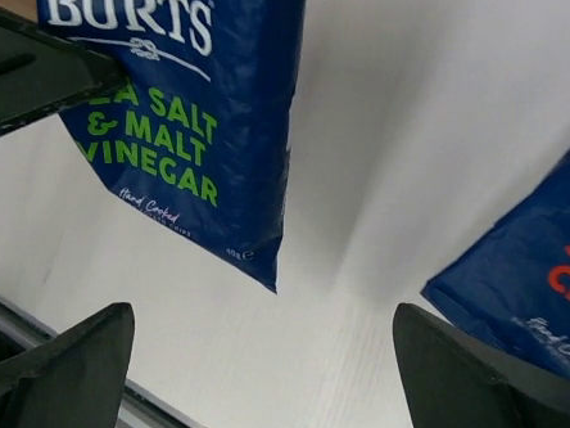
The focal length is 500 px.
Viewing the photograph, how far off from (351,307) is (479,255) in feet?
0.30

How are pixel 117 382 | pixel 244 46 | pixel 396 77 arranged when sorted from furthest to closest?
1. pixel 396 77
2. pixel 244 46
3. pixel 117 382

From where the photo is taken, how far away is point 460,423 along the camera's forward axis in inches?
3.89

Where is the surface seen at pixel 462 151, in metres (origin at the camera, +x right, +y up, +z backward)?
(0.108, 0.038, -0.313)

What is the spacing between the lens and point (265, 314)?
35.5 centimetres

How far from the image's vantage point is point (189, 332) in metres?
0.39

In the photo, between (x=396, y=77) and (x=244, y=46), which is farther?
(x=396, y=77)

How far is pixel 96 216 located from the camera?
471mm

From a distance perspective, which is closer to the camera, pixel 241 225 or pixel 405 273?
pixel 241 225

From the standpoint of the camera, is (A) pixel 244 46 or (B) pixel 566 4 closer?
(A) pixel 244 46

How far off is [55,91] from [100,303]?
10.69 inches

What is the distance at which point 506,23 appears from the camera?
1.044 ft

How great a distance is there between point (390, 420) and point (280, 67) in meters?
0.22

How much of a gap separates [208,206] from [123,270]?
0.765ft

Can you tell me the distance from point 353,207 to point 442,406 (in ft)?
0.78

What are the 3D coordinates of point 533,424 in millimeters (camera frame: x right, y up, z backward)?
(36, -31, -72)

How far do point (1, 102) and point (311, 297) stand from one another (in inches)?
8.48

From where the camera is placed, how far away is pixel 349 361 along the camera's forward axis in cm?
31.5

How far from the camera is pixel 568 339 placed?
0.24m

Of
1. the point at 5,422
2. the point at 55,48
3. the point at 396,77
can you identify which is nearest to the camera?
the point at 5,422

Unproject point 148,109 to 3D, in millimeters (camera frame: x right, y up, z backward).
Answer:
(-62, 46, -227)

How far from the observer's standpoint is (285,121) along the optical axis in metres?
0.20

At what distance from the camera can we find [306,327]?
336mm
